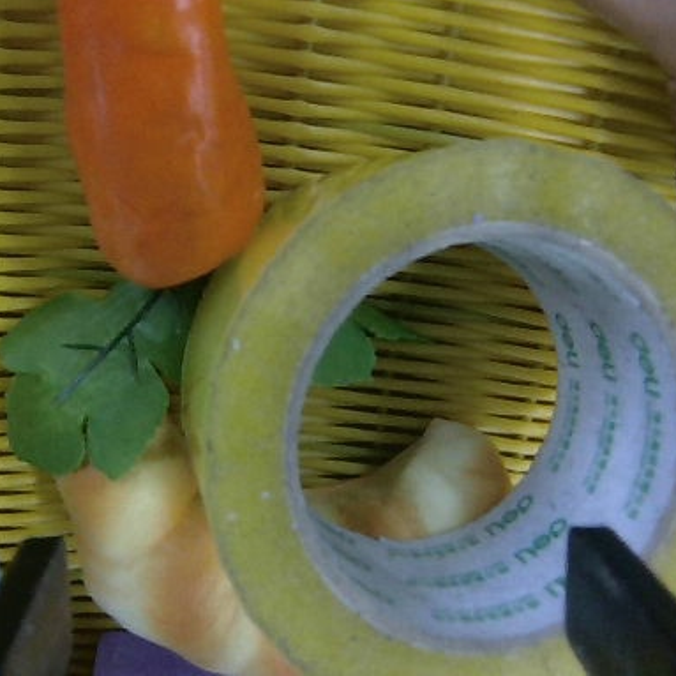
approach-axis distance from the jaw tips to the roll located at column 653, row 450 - 0.008 metres
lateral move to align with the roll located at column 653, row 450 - right: 0.070 metres
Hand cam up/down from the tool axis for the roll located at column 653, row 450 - up
